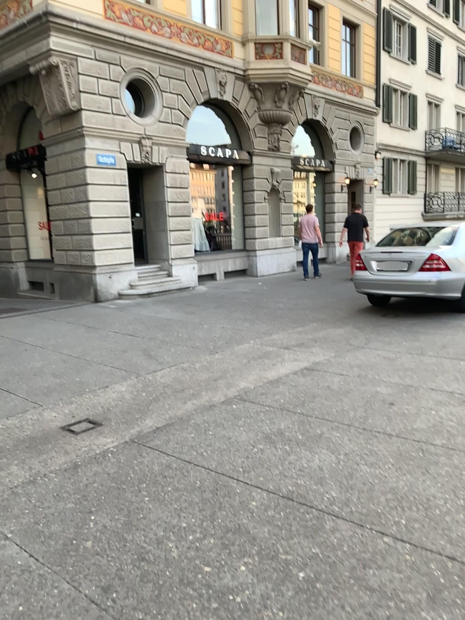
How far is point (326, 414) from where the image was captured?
402 centimetres

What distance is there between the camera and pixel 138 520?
2.67 metres

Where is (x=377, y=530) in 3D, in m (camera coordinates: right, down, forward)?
(0.69, 1.06, 2.46)

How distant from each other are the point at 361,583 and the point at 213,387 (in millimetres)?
2855

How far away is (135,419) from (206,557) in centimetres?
196

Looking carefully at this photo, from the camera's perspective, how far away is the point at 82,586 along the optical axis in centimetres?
220

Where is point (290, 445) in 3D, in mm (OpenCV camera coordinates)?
(386, 928, 3488)

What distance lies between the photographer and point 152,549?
2412 millimetres

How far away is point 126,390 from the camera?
4.94 meters

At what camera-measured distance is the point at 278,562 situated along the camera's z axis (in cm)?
228

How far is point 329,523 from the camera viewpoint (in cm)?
255

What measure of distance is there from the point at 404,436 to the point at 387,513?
1.02 meters

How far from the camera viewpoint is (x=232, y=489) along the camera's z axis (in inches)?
116

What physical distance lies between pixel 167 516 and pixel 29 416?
214cm

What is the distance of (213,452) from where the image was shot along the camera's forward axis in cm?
344

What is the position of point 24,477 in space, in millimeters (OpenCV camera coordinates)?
(-1309, 1057, 3234)
